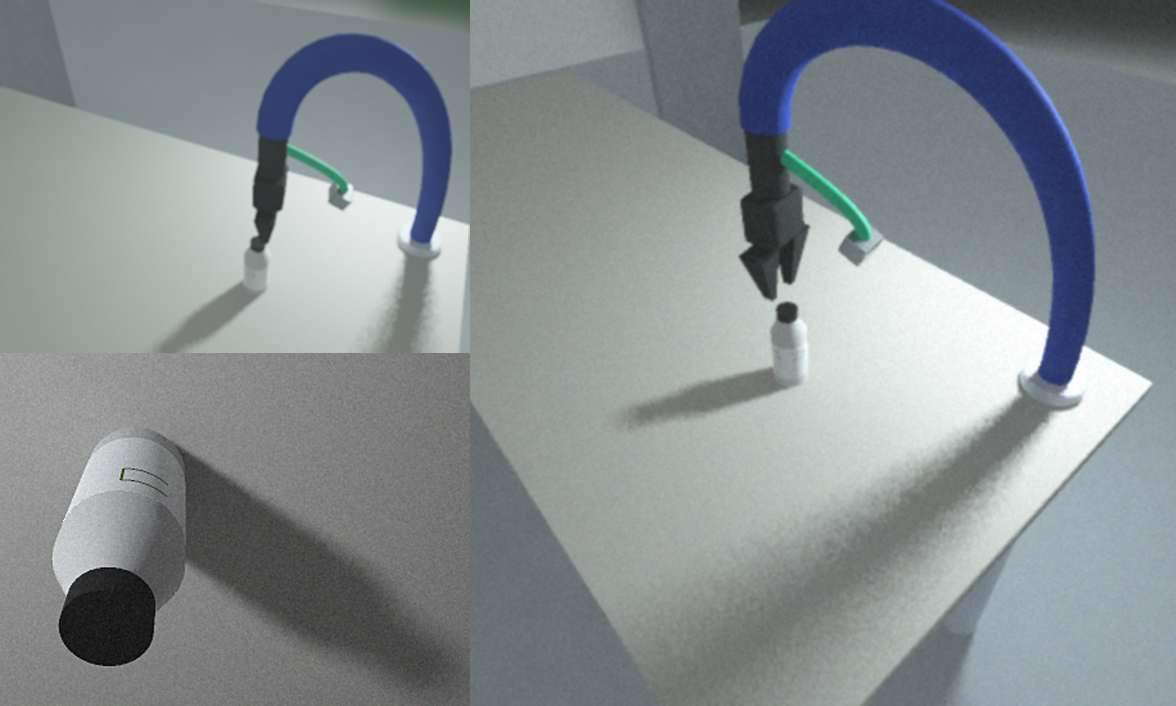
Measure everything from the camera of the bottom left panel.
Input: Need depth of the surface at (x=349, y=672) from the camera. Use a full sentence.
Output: The surface at (x=349, y=672) is at a depth of 36.0 cm.
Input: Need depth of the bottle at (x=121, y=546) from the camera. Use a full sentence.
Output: The bottle at (x=121, y=546) is at a depth of 18.7 cm.
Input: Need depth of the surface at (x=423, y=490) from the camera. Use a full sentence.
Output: The surface at (x=423, y=490) is at a depth of 30.3 cm.
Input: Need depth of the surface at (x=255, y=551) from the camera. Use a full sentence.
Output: The surface at (x=255, y=551) is at a depth of 31.2 cm.
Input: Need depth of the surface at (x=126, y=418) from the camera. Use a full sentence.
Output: The surface at (x=126, y=418) is at a depth of 27.0 cm.
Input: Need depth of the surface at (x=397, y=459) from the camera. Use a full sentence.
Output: The surface at (x=397, y=459) is at a depth of 29.3 cm.
